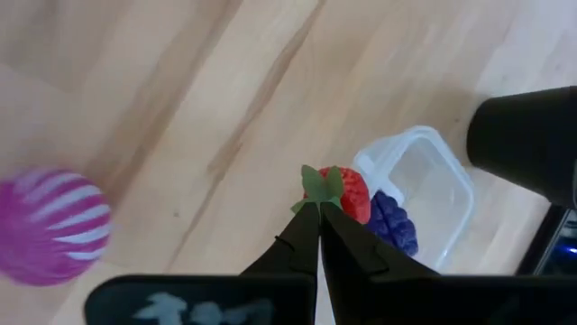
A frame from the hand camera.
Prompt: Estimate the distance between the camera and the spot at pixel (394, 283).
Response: 1.8 in.

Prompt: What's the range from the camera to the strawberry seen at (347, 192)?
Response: 4.9 in.

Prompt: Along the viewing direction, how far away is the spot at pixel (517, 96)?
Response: 11.2 in.

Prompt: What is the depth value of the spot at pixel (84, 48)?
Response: 5.7 in.

